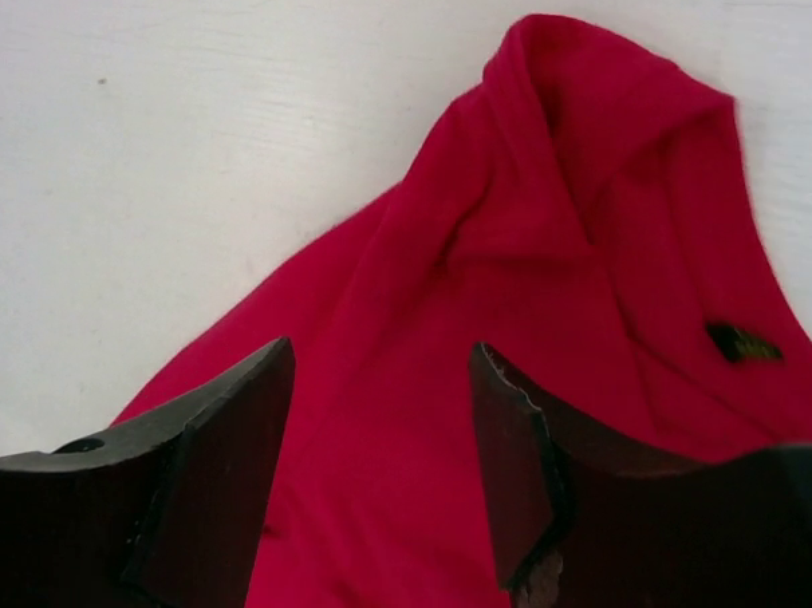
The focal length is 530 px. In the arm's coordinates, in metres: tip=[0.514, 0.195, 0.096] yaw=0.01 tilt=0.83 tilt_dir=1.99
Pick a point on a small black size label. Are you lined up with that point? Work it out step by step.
Small black size label: at (737, 344)
Spot straight below the gripper: (452, 316)
Gap right in the picture ≈ 0.099 m
Gap up in the picture ≈ -0.002 m
Picture right, in the arm's axes = (cos(yaw), sin(yaw)) = (cos(0.01), sin(0.01)) = (1.000, 0.010)
Picture up, in the arm's axes = (-sin(yaw), cos(yaw)) = (-0.010, 1.000)
Move = gap right * picture right + gap up * picture up = 0.099 * (1.000, 0.010) + (-0.002) * (-0.010, 1.000) = (0.099, -0.001) m
New position = tip + move = (0.514, 0.195) + (0.099, -0.001) = (0.613, 0.194) m
Length of the move = sqrt(0.099^2 + (-0.001)^2) = 0.099 m
Lined up (within 0.02 m)? 0.099 >= 0.02, so no
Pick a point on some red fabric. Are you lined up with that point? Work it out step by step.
Red fabric: at (567, 224)
Spot straight below the gripper: (452, 316)
Gap right in the picture ≈ 0.042 m
Gap up in the picture ≈ 0.037 m
Picture right, in the arm's axes = (cos(yaw), sin(yaw)) = (cos(0.01), sin(0.01)) = (1.000, 0.010)
Picture up, in the arm's axes = (-sin(yaw), cos(yaw)) = (-0.010, 1.000)
Move = gap right * picture right + gap up * picture up = 0.042 * (1.000, 0.010) + 0.037 * (-0.010, 1.000) = (0.042, 0.037) m
New position = tip + move = (0.514, 0.195) + (0.042, 0.037) = (0.556, 0.232) m
Length of the move = sqrt(0.042^2 + 0.037^2) = 0.056 m
Lined up (within 0.02 m)? 0.056 >= 0.02, so no
